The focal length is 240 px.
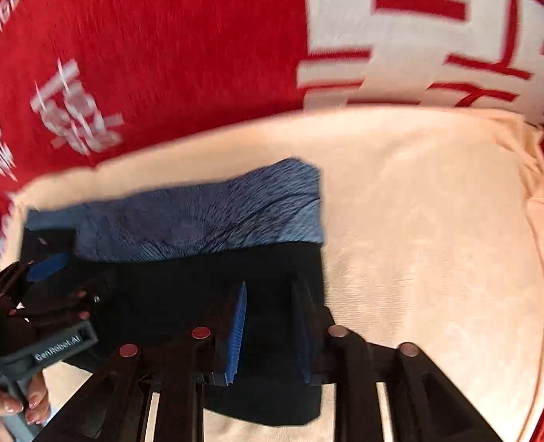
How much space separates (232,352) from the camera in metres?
0.07

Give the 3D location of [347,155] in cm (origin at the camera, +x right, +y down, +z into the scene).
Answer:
(5.7, -4.9, 17.2)

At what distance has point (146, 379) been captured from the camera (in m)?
0.06

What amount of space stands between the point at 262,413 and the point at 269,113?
22.6 centimetres

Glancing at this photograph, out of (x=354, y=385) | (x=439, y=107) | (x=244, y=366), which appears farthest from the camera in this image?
(x=439, y=107)

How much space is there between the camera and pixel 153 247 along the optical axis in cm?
16.2

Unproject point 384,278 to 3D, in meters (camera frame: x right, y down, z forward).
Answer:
(0.072, 0.036, 0.140)

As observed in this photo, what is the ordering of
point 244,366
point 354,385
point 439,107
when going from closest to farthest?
1. point 354,385
2. point 244,366
3. point 439,107

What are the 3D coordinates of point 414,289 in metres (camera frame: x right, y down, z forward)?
(0.092, 0.044, 0.132)

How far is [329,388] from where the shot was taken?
12.6cm

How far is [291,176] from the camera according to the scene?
14.5 centimetres

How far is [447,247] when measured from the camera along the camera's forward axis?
13.3 centimetres

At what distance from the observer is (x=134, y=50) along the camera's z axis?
0.414ft

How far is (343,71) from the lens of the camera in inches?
5.72

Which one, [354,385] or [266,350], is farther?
[266,350]

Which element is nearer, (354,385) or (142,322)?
(354,385)

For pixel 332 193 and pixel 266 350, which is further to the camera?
pixel 332 193

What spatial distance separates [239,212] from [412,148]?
0.14 m

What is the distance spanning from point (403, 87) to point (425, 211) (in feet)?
0.32

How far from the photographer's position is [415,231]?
5.62 inches

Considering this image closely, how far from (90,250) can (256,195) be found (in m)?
0.17

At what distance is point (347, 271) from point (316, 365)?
0.09 m

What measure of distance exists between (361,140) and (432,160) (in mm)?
59
